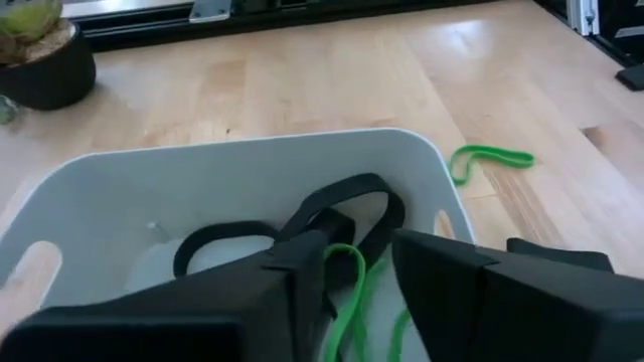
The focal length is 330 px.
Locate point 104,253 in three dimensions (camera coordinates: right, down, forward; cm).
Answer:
(-12.7, 4.0, 18.6)

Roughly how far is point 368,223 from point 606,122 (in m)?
0.23

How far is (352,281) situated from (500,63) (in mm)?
282

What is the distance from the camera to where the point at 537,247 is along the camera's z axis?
18.8 centimetres

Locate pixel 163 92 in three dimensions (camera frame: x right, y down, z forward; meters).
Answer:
(-0.170, -0.098, 0.342)

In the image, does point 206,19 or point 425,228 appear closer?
point 425,228

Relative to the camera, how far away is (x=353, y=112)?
29.9 centimetres

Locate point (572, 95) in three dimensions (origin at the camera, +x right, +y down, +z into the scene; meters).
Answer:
(0.225, -0.081, 0.293)

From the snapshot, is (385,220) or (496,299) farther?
(385,220)

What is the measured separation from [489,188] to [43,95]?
1.349 feet

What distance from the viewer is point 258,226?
0.21 meters

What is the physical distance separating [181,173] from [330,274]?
0.10 metres

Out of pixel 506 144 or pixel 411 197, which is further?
pixel 506 144

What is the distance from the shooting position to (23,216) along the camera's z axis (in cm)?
14.8

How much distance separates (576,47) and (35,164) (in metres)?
0.54

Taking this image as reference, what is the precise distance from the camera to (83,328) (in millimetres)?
36

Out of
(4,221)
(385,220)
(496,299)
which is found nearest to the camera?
(496,299)

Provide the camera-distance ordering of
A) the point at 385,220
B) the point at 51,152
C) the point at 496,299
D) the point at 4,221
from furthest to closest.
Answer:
the point at 51,152
the point at 4,221
the point at 385,220
the point at 496,299

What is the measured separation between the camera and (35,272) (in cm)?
21.8

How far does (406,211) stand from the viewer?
18.2 centimetres

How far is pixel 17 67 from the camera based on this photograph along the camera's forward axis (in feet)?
0.94

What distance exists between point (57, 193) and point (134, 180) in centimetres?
3.4

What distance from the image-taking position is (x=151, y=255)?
0.21 m
